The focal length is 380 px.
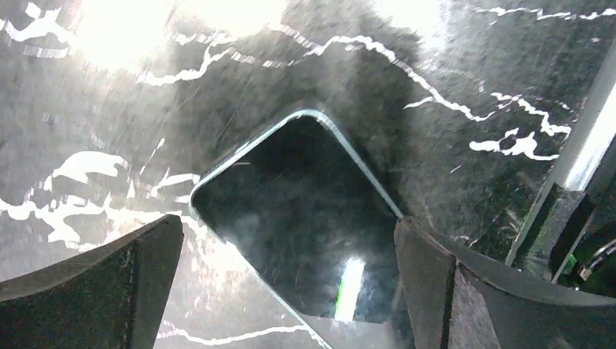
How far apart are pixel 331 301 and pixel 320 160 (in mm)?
74

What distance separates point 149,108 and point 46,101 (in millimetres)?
41

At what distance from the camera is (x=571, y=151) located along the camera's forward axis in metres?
0.155

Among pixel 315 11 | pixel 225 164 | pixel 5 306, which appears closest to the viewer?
pixel 5 306

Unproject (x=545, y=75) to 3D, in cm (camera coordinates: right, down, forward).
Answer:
(8.8, -3.7, 14.0)

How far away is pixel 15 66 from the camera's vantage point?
0.143 m

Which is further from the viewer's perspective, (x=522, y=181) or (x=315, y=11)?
(x=522, y=181)

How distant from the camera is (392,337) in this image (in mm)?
192

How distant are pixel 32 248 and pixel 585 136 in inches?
9.98

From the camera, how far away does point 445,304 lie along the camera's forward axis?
98mm

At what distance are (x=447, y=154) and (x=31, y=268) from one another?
0.207 m

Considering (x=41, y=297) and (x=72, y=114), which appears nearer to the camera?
(x=41, y=297)

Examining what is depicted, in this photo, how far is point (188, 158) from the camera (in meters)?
0.159

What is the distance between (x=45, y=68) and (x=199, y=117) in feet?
0.196

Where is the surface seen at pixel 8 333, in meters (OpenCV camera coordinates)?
(-0.049, 0.026, 0.061)

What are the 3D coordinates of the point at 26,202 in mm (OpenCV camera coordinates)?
(-128, 13, 170)

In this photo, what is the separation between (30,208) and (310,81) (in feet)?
0.463

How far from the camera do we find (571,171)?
0.160m

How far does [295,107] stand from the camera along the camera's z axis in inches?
5.74

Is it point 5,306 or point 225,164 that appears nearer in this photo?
point 5,306

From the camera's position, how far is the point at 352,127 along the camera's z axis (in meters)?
0.149

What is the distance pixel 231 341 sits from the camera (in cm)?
20.8

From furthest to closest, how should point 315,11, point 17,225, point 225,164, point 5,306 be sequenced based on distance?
point 17,225 → point 225,164 → point 315,11 → point 5,306
